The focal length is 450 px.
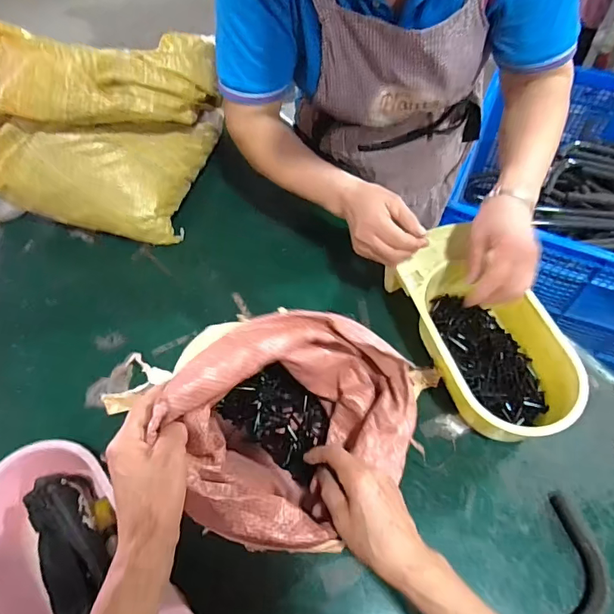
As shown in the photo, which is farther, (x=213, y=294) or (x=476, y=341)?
(x=213, y=294)

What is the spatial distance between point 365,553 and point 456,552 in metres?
0.194

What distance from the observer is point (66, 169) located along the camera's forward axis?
0.671 m

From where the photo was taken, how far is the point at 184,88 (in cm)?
69.4

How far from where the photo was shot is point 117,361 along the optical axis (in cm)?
64.7

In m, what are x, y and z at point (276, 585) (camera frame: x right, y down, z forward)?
(-0.034, 0.309, 0.500)

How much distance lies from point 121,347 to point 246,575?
13.88 inches

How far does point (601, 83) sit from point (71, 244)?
5.187 ft

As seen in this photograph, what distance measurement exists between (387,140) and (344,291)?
27.8 cm

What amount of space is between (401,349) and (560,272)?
644 mm

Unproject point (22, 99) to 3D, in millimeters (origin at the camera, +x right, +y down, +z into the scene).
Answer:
(-393, -287, 624)

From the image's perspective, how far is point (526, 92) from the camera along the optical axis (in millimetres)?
604

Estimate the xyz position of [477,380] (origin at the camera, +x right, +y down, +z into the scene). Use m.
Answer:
(0.220, 0.094, 0.582)

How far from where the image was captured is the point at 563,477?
1.790 feet

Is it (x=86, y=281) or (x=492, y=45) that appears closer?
(x=492, y=45)

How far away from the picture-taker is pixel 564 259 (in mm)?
1037

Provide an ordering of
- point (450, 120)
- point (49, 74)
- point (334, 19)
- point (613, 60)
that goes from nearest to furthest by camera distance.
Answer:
point (334, 19) → point (49, 74) → point (450, 120) → point (613, 60)

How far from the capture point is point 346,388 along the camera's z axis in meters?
0.519

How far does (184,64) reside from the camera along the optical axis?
690 mm

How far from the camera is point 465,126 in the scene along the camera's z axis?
81.9 centimetres

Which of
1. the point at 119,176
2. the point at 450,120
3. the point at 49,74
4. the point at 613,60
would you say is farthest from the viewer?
the point at 613,60

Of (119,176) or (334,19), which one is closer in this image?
(334,19)

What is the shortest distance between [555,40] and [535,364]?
409 mm
